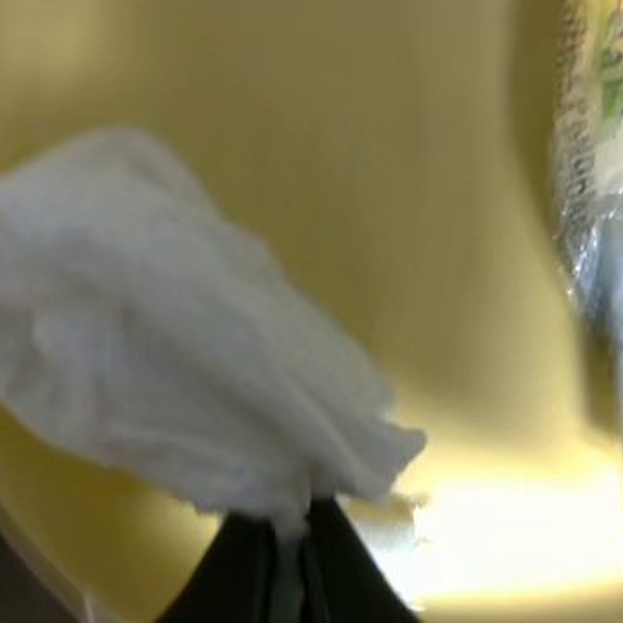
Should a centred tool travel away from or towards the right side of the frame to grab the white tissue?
away from
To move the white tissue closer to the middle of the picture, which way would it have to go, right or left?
right
